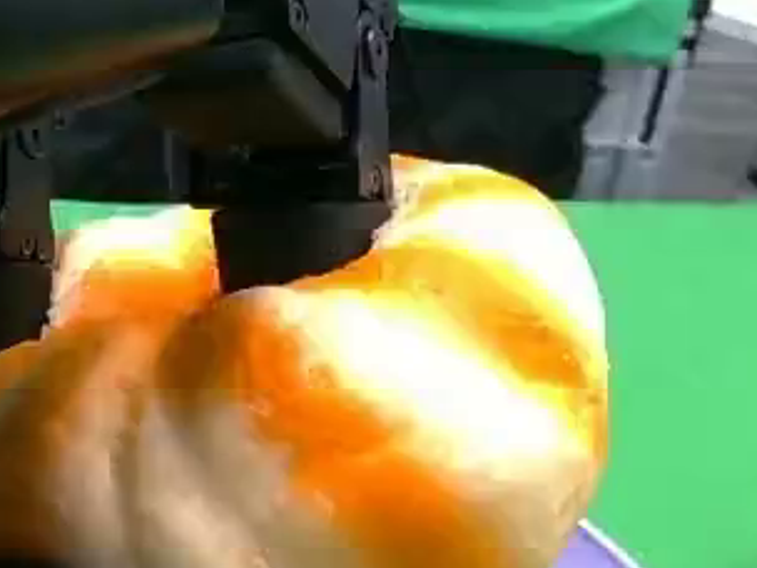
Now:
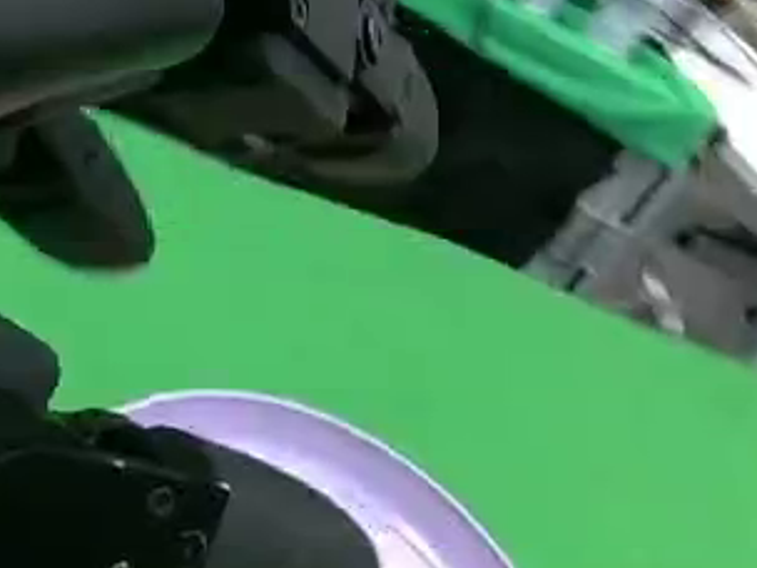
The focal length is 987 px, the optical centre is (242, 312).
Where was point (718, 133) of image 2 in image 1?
[701, 5]
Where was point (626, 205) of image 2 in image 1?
[637, 122]
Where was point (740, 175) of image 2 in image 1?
[748, 40]
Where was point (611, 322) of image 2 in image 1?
[644, 214]
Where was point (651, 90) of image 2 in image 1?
out of view
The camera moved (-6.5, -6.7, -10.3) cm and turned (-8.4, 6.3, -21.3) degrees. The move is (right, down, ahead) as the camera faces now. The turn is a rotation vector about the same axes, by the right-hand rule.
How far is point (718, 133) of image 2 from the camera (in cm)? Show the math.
In image 1: (701, 5)
Lens distortion: small
With the camera's turn undone = (701, 5) rotated by (8.4, -6.3, 21.3) degrees = (698, 33)
Disparity in y = 33 - 133 = -100 px
Pixels from centre = 33 - 312 = -279 px
Depth = (focal length * move down - pixels from centre * move ahead) / disparity = (987 * (-6.7) - (-279) * (-10.3)) / (-100) = (-6612.9 - 2873.7) / (-100) = -9486.6 / (-100) = 94.9 cm
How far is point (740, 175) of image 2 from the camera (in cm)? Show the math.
In image 1: (748, 40)
Lens distortion: small
With the camera's turn undone = (748, 40) rotated by (8.4, -6.3, 21.3) degrees = (723, 84)
Disparity in y = 84 - 175 = -91 px
Pixels from centre = 84 - 312 = -228 px
Depth = (focal length * move down - pixels from centre * move ahead) / disparity = (987 * (-6.7) - (-228) * (-10.3)) / (-91) = (-6612.9 - 2348.4) / (-91) = -8961.3 / (-91) = 98.5 cm
